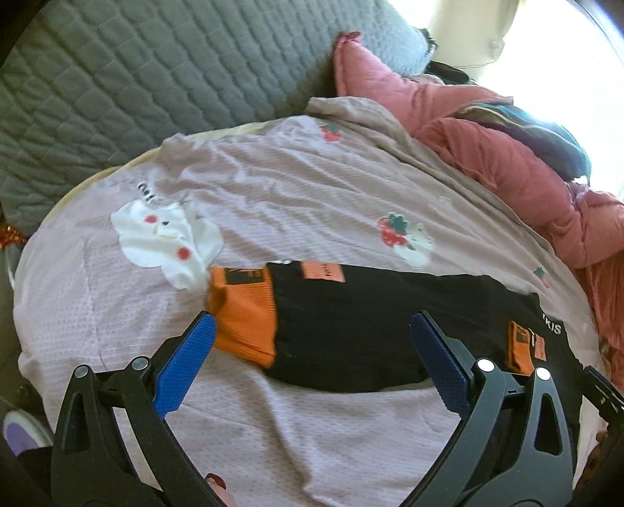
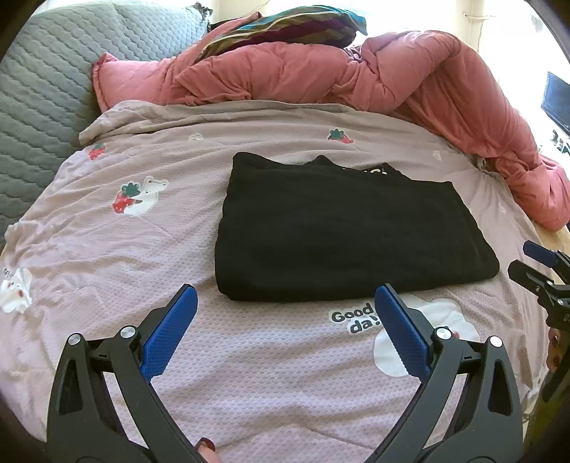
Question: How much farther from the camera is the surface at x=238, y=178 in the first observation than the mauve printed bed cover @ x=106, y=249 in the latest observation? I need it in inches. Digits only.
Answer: 3.0

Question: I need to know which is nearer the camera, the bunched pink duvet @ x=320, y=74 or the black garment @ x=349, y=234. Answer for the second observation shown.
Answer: black garment

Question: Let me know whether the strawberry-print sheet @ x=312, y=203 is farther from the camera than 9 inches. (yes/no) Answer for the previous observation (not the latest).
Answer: yes

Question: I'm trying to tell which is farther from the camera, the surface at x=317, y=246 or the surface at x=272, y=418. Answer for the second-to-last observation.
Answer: surface at x=317, y=246

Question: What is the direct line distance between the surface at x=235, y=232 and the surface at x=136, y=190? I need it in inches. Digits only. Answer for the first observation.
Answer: 5.8

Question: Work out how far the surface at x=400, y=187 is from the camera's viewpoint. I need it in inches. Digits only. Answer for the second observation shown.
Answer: 13.4

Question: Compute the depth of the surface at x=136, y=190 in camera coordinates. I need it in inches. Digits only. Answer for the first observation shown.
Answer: 9.0

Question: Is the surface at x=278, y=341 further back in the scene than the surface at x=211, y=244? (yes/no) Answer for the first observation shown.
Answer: no

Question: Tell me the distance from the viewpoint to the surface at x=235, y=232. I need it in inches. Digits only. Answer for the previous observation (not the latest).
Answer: 9.0

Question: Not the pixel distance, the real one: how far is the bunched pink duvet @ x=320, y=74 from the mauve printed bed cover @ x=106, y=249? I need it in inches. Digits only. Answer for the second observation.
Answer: 22.8

